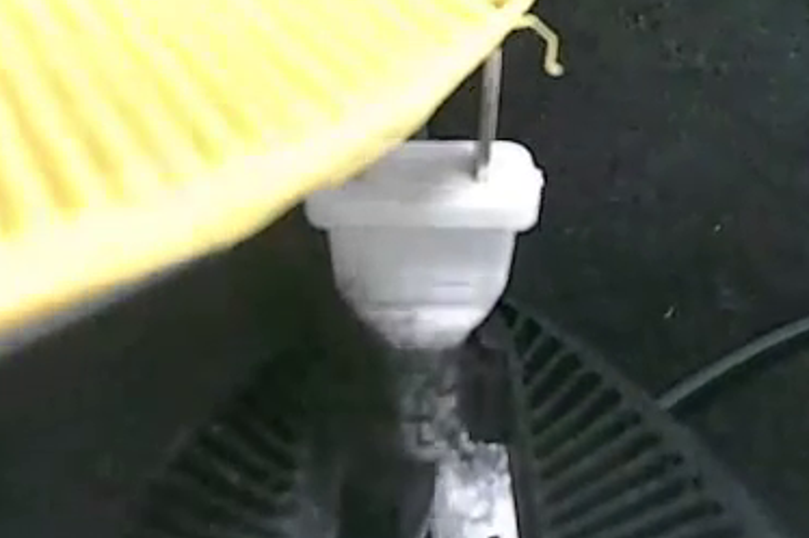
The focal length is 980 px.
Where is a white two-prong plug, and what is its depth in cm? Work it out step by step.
Position in the image: (427, 238)
Endpoints: (343, 293), (543, 182)
Size in pixels = sqrt((543 - 343)**2 + (293 - 182)**2) = 229 px
Real size ~ 2.8 cm
Distance = focal length * real size / size in pixels = 980 * 2.8 / 229 = 12.0 cm
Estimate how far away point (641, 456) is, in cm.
9.8
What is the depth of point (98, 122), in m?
0.059
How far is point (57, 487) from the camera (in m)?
0.161
